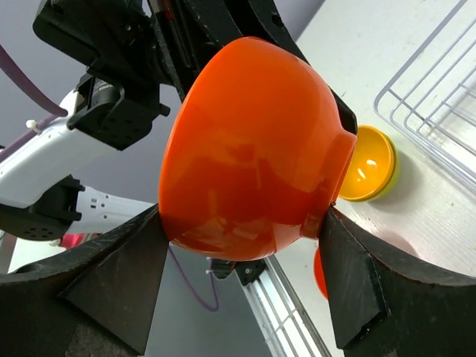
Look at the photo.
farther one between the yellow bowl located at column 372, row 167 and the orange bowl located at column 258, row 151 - The yellow bowl
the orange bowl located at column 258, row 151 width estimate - 7.0 cm
